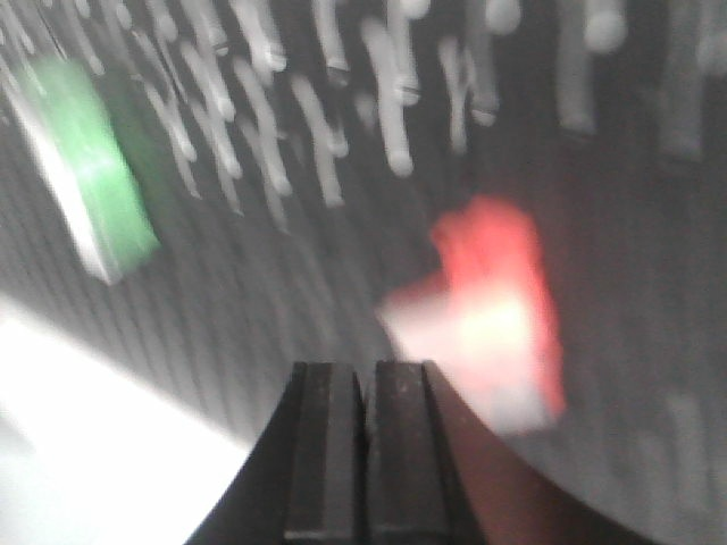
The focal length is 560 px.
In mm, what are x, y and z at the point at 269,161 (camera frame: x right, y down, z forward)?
(-30, -30, 183)

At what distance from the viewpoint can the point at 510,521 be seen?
2.54 inches

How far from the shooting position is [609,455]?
0.179 meters

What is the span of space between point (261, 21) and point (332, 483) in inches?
5.08

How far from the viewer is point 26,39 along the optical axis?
21.7cm

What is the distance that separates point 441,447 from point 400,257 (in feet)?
0.343

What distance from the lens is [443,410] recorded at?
8.9 cm

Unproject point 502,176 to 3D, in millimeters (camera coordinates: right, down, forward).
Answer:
(38, -21, 154)

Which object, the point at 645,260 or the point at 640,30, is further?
the point at 645,260

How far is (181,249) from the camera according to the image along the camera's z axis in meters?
0.231

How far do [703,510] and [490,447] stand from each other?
126 mm

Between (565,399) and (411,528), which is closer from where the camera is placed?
(411,528)

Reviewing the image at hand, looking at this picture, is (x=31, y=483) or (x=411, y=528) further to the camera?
(x=31, y=483)

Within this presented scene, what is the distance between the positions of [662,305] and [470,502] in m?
0.101

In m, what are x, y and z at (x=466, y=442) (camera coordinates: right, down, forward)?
(0.015, 0.027, 0.082)

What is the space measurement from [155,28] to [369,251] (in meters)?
0.098

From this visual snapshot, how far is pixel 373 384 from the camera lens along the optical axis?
0.098 m

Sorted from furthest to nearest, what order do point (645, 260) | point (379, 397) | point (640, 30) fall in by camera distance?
1. point (645, 260)
2. point (640, 30)
3. point (379, 397)

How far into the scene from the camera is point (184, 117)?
19.4 centimetres

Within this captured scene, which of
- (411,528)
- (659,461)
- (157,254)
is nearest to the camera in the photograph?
(411,528)

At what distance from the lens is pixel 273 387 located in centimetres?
24.3

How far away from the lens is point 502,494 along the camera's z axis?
0.070m

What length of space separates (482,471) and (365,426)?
0.022m
